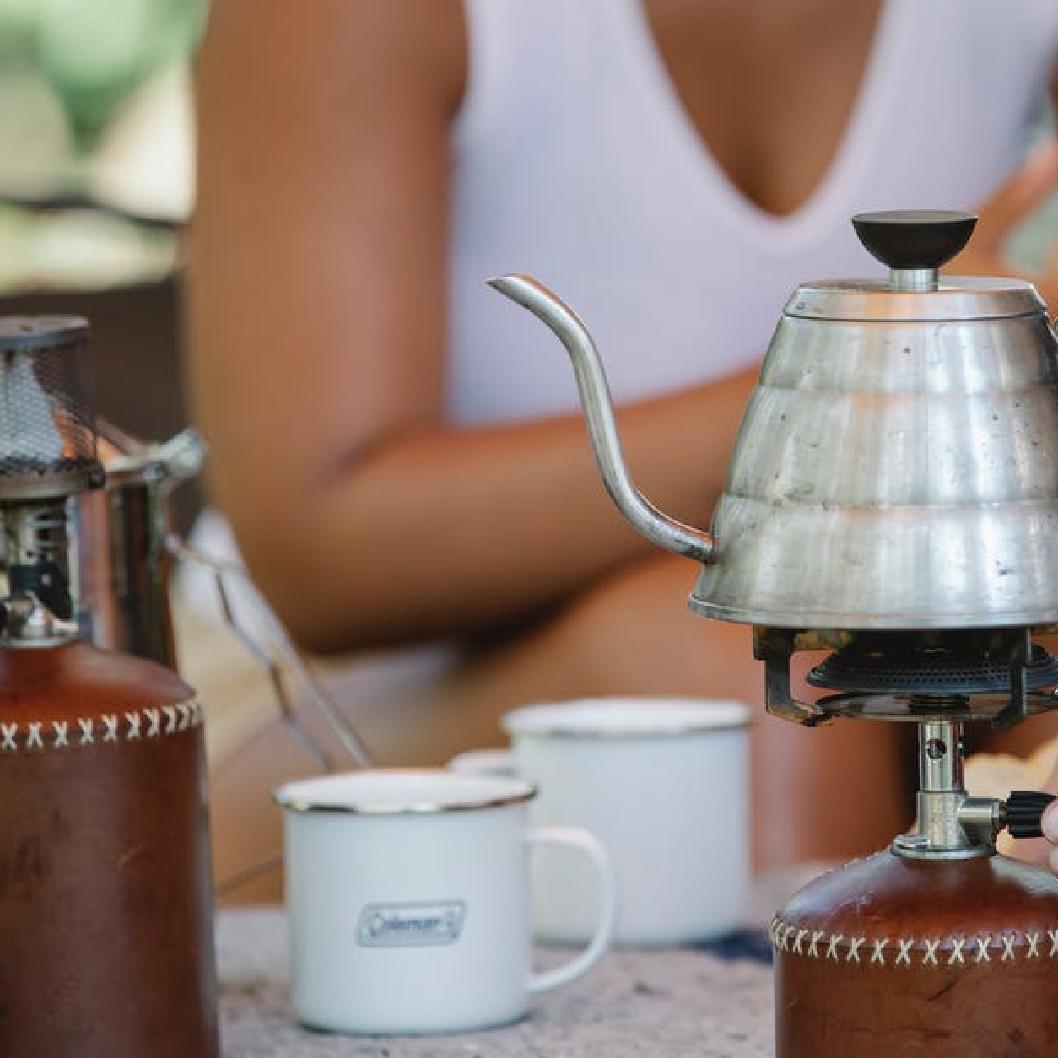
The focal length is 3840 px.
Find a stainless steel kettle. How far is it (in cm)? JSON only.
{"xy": [939, 436], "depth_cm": 115.1}
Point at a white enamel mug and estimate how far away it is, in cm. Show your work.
Pixel: (424, 898)
Opposite edges: (291, 890), (615, 910)
Size in the image = sqrt((615 - 291)^2 + (910 - 890)^2) = 325 px
True size: about 11.4 cm
Depth = focal length * true size / size in the image = 3840 * 11.4 / 325 = 134.7 cm
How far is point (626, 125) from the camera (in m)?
1.91
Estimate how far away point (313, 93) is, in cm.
182.5
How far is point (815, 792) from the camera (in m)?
1.67
